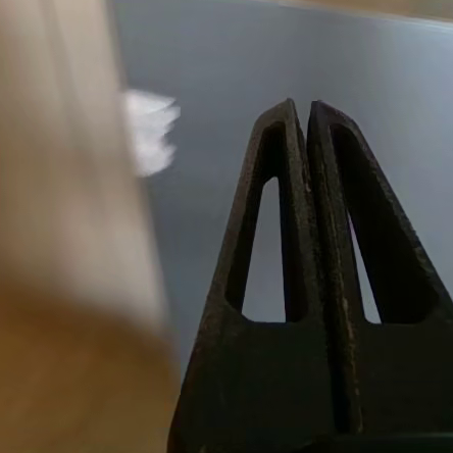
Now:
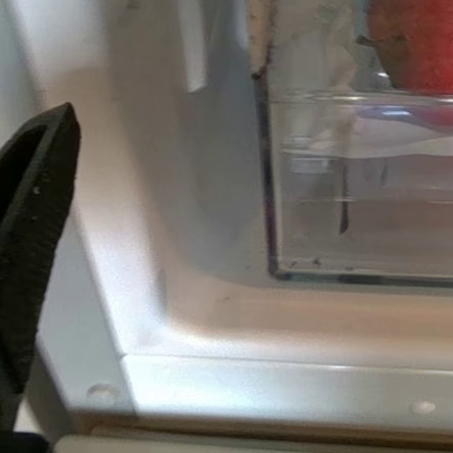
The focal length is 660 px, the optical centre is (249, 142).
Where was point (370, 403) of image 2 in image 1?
out of view
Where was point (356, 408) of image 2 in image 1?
out of view
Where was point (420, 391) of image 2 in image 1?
out of view
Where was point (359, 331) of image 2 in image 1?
out of view
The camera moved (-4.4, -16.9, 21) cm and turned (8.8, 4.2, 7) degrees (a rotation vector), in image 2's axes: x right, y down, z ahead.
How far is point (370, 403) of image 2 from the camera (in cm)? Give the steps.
Match in image 1: out of view, so can't triangulate
Estimated depth ≈ 22.5 cm
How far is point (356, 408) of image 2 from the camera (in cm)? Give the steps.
Match in image 1: out of view, so can't triangulate
Estimated depth ≈ 22.6 cm
